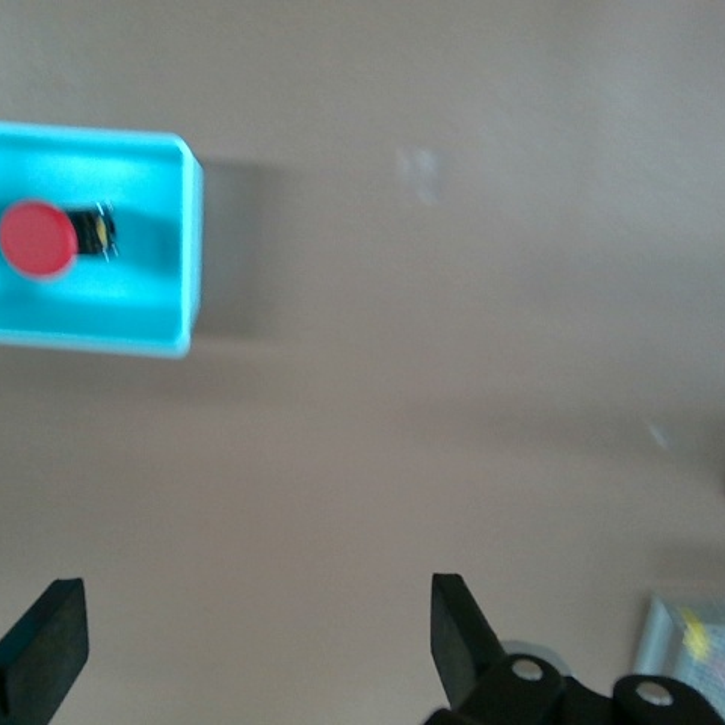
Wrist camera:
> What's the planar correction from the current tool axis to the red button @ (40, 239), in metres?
left by 0.115m / up by 0.114m
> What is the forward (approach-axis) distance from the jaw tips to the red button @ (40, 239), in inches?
5.0in
